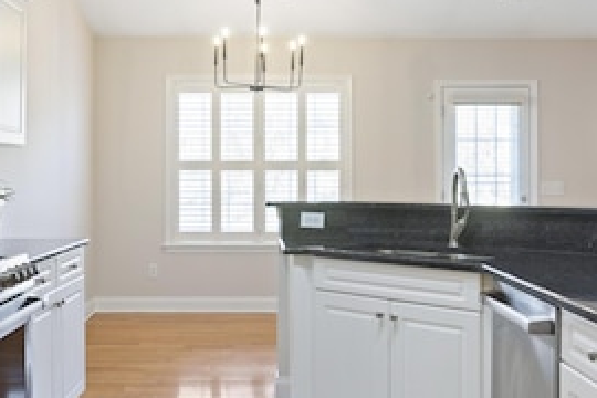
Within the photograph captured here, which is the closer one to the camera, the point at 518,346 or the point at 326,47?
the point at 518,346

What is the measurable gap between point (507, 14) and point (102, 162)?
4.01 meters

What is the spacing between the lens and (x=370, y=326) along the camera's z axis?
112 inches

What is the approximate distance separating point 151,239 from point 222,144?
1143 millimetres

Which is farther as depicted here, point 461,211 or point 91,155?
point 91,155

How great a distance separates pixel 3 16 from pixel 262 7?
282 cm

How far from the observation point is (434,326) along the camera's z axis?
2.62 m

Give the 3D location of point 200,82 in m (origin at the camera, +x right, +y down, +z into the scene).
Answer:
(-0.96, -1.13, 6.05)

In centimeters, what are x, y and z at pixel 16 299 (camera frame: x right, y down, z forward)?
(-107, 38, 236)

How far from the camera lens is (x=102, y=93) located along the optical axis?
600 centimetres

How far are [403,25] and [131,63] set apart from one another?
103 inches

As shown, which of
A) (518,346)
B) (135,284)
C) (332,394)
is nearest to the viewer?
(518,346)

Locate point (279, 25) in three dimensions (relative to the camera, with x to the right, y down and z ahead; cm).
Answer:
(-19, -164, 589)

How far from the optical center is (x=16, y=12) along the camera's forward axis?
11.0 feet

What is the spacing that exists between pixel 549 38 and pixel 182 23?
3560mm

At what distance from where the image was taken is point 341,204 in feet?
11.5

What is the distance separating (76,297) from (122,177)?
2877 mm

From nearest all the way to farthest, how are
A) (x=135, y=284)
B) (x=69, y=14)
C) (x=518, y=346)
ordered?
(x=518, y=346) → (x=69, y=14) → (x=135, y=284)

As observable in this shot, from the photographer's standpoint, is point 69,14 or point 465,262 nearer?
point 465,262

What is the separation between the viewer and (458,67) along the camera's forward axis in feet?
20.3

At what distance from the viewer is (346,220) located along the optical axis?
349 centimetres

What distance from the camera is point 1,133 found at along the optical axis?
10.3ft

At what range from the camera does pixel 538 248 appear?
9.81ft
